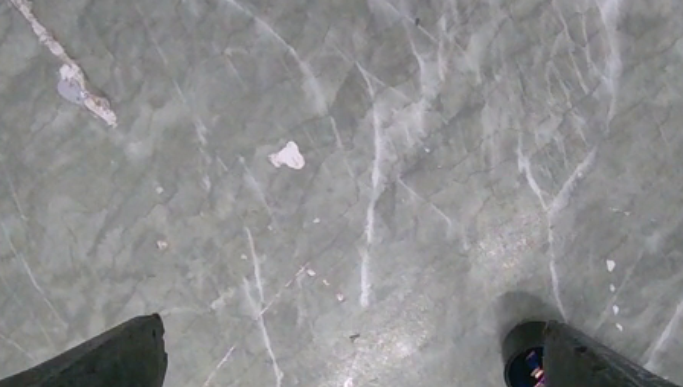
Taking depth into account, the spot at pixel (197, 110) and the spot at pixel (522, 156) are 12.3 centimeters apart.
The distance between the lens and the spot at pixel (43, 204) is 26.4 centimeters.
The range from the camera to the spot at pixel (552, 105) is 24.4 centimeters.
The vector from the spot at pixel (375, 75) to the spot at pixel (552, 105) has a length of 6.6 centimeters.
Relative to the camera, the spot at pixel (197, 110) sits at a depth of 25.1 centimeters.
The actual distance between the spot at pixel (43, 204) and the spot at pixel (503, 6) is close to 19.0 centimeters.
